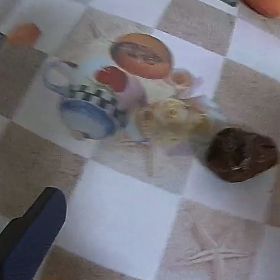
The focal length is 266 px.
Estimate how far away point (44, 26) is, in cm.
20.1
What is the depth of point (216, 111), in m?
0.203
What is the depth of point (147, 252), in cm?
14.8
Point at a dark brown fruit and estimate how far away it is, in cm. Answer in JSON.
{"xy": [241, 160], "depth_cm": 15.9}
